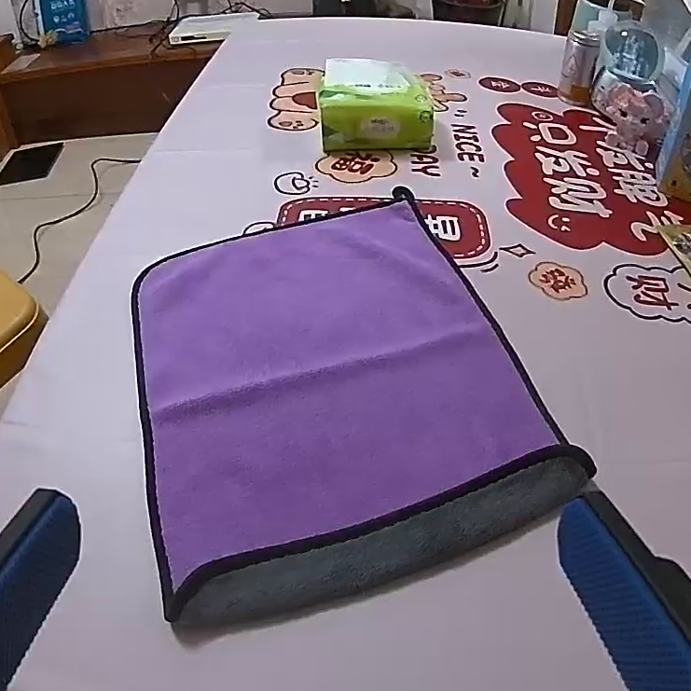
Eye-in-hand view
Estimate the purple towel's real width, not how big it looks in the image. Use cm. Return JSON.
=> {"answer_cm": 29.5}
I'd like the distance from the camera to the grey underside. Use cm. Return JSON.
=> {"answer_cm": 32.6}
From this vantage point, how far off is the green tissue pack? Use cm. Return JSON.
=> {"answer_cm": 61.7}
